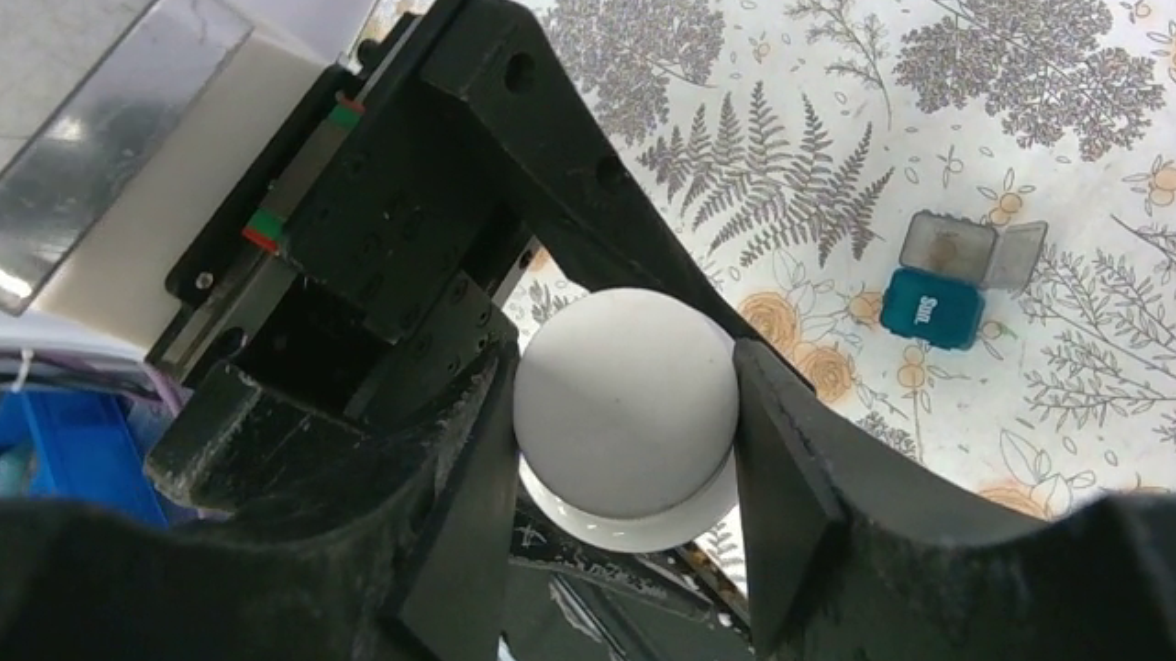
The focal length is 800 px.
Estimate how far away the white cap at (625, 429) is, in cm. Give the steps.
Actual size: about 4.6 cm
Edge pixels: (625, 289), (625, 551)
Size in the image = 551 - 289 = 262 px
Distance from the camera = focal length * actual size / size in the image = 800 * 4.6 / 262 = 14.0 cm
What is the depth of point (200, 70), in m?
0.089
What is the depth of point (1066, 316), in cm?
34.0
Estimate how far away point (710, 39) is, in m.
0.473
